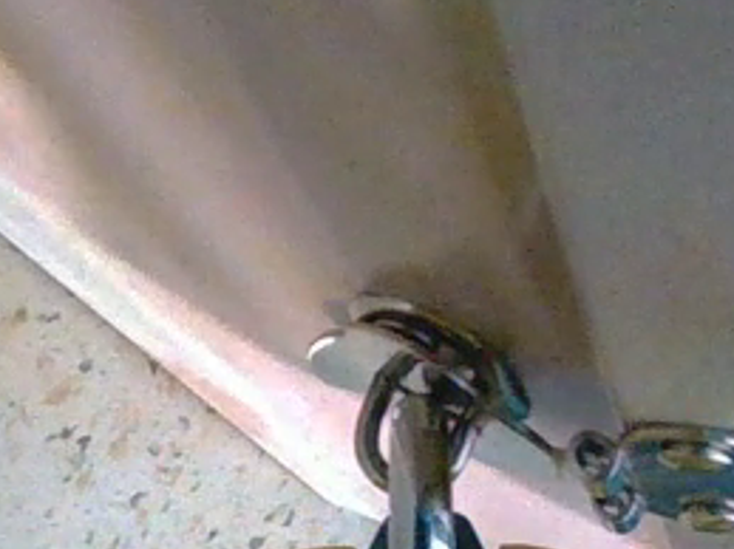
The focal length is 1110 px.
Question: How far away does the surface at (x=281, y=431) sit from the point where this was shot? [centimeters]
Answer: 16.2 cm.

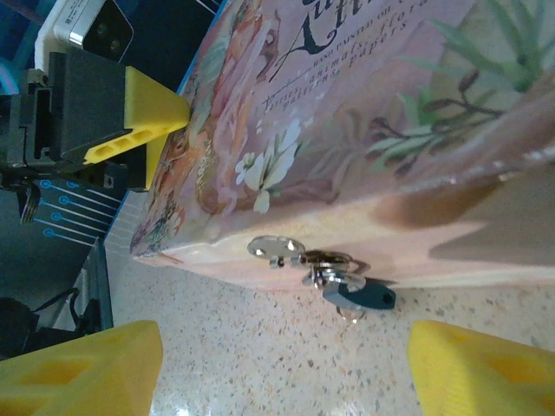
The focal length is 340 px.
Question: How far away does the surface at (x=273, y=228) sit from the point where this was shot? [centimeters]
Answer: 9.8 cm.

